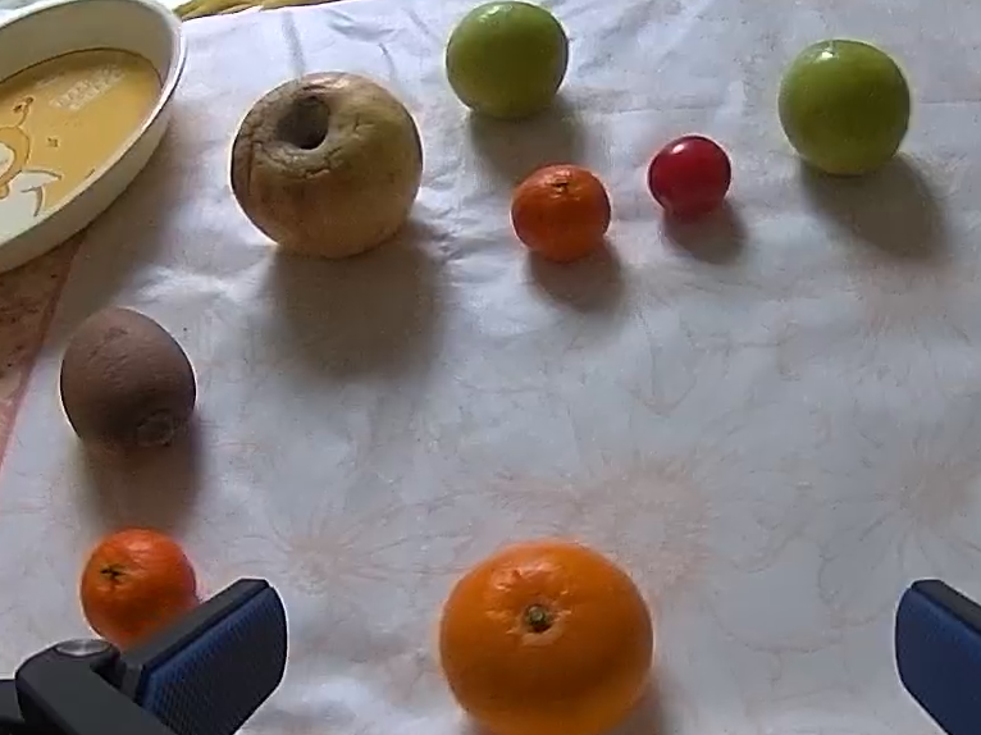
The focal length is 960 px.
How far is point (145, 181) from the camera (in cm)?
40.3
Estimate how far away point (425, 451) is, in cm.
31.9
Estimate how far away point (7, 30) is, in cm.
44.4
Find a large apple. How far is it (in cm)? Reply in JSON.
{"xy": [325, 167], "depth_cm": 32.5}
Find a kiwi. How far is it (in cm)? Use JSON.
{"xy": [126, 379], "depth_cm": 30.2}
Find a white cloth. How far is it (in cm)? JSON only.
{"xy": [763, 370], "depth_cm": 33.0}
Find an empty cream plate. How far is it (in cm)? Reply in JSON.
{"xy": [147, 123], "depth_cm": 37.6}
